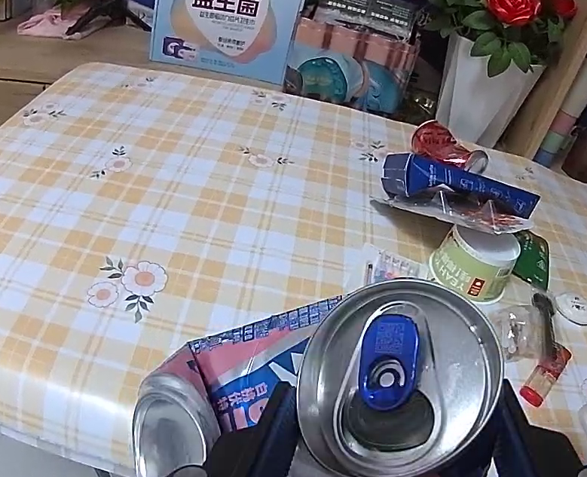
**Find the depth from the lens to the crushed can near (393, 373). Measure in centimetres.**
Around 10.6 centimetres.

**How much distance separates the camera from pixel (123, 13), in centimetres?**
Roughly 96.0 centimetres from the viewpoint.

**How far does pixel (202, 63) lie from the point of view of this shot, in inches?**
The depth is 32.1 inches.

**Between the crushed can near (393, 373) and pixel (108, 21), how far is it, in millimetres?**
1116 millimetres

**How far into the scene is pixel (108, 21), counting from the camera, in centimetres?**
It's about 95.4 centimetres away.

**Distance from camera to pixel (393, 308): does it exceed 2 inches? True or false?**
True.

